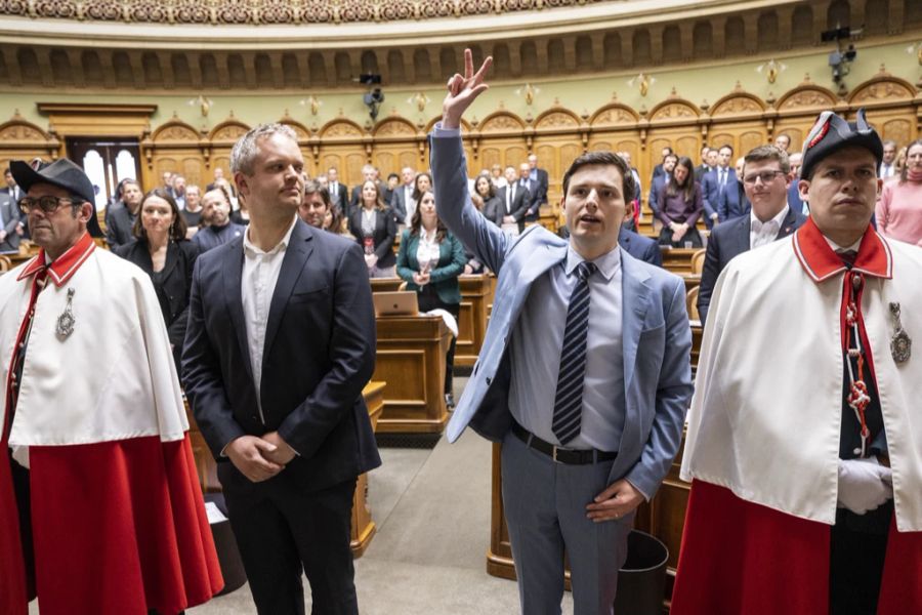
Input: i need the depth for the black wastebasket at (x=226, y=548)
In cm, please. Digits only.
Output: 292
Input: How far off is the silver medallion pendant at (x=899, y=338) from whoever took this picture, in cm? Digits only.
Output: 169
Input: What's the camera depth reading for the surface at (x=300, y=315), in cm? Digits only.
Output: 206
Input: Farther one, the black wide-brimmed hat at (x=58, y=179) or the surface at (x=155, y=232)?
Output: surface at (x=155, y=232)
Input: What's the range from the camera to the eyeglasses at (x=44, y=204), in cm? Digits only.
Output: 218
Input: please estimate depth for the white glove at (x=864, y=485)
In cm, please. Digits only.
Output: 166
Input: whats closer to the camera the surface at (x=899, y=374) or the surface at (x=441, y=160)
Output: surface at (x=899, y=374)
